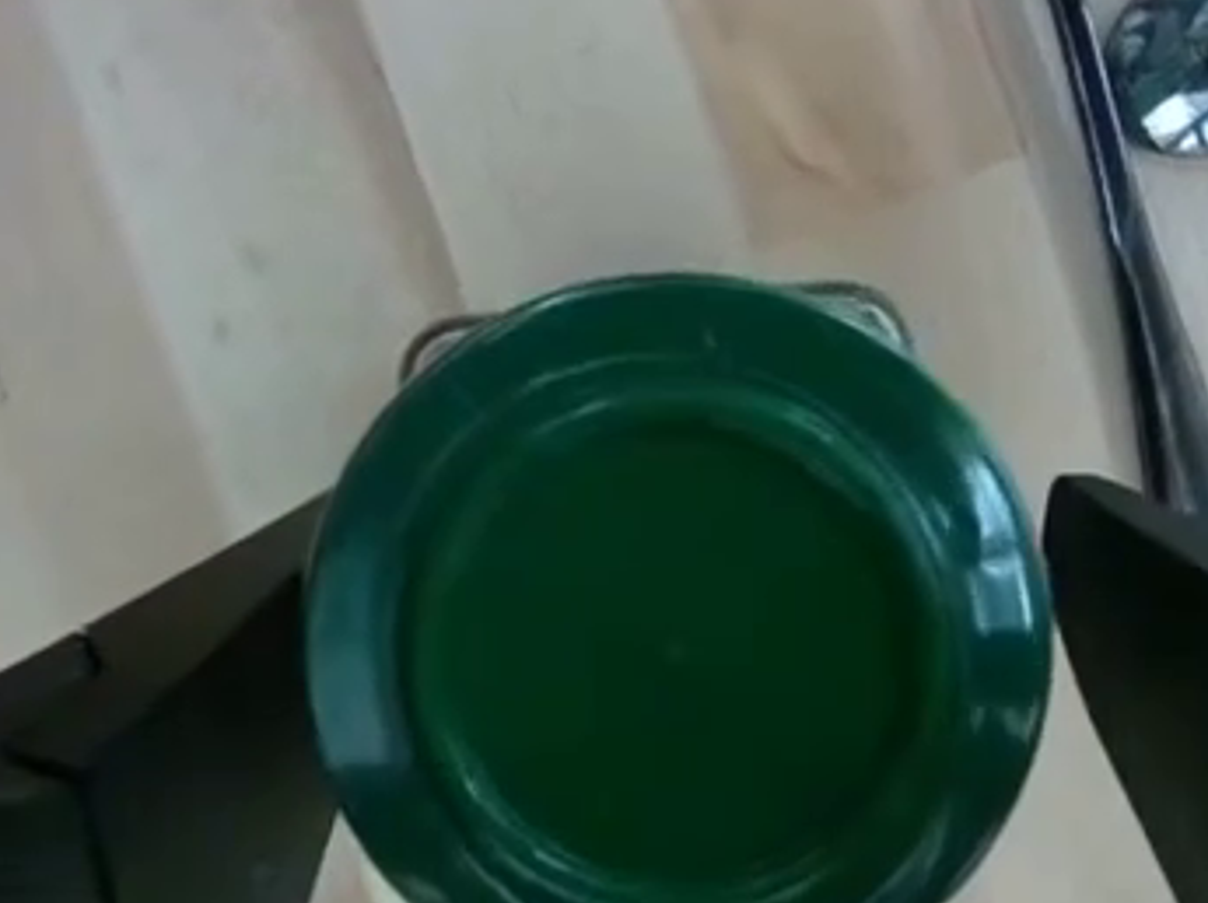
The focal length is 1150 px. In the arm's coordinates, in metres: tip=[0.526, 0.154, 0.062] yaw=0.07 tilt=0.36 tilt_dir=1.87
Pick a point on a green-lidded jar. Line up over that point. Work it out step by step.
Green-lidded jar: pixel (684, 617)
Spot straight below the gripper: (745, 544)
Error right in the image ≈ -0.004 m
Error up in the image ≈ 0.002 m
Image right, in the arm's axes = (cos(yaw), sin(yaw)) = (cos(0.07), sin(0.07)) = (0.998, 0.070)
Image up, in the arm's axes = (-sin(yaw), cos(yaw)) = (-0.070, 0.998)
Move = error right · image right + error up · image up = -0.004 · (0.998, 0.070) + 0.002 · (-0.070, 0.998) = (-0.004, 0.002) m
Goal = tip + move = (0.526, 0.154) + (-0.004, 0.002) = (0.522, 0.156) m
Length of the move = √((-0.004)² + 0.002²) = 0.004 m
Lined up already (within 0.02 m)? 0.004 < 0.02, so yes
